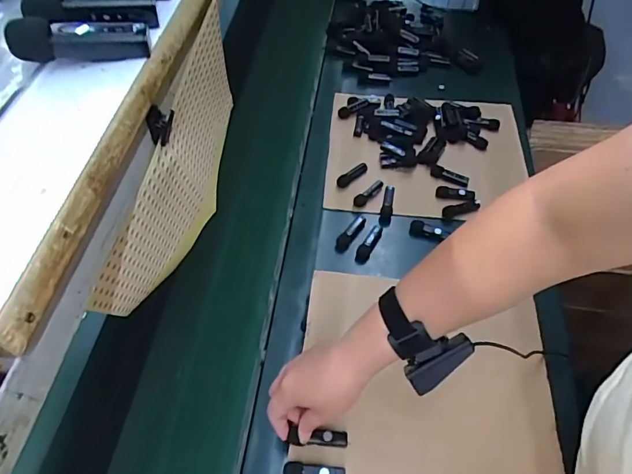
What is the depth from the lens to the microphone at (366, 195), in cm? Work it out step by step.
Opposite edges: (353, 205), (383, 184)
Physical size parallel to the image plane ≈ 6.2 cm
Size in the image = √((383 - 353)² + (205 - 184)²) = 37 px
Focal length ≈ 450 px
Distance from the camera = focal length · physical size / size in the image = 450 · 6.2 / 37 = 75.4 cm
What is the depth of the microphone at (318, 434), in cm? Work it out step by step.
Opposite edges: (288, 432), (348, 443)
Physical size parallel to the image plane ≈ 6.6 cm
Size in the image = √((348 - 288)² + (443 - 432)²) = 61 px
Distance from the camera = focal length · physical size / size in the image = 450 · 6.6 / 61 = 48.7 cm
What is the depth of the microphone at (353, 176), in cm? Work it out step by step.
Opposite edges: (337, 186), (366, 164)
Physical size parallel to the image plane ≈ 6.3 cm
Size in the image = √((366 - 337)² + (186 - 164)²) = 36 px
Distance from the camera = focal length · physical size / size in the image = 450 · 6.3 / 36 = 78.8 cm
